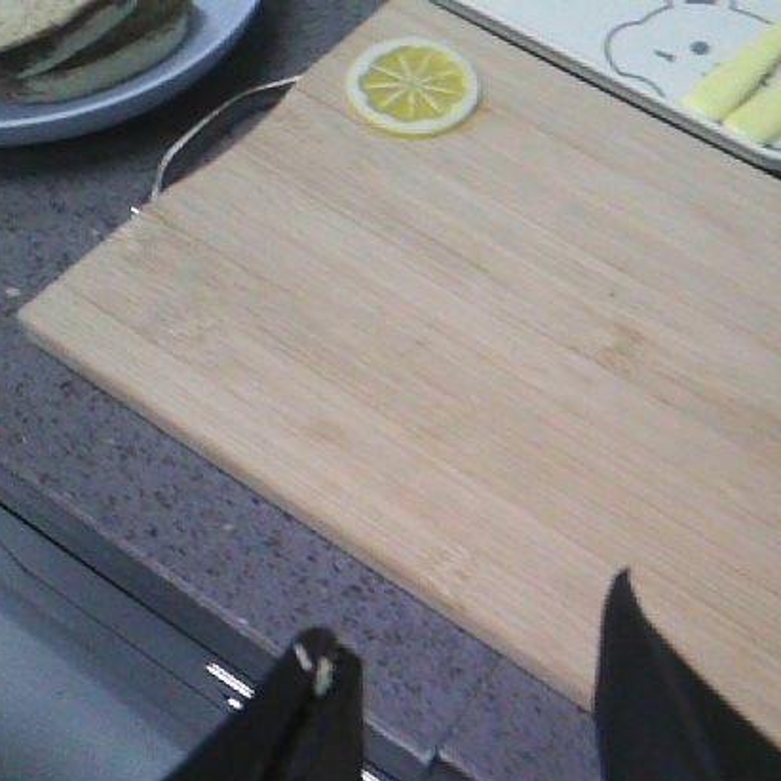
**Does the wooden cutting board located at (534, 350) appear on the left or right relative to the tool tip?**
right

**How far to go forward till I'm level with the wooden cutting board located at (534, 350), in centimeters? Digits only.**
24.1

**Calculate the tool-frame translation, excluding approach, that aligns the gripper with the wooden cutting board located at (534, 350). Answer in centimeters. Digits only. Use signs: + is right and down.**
[2.5, 2.3]

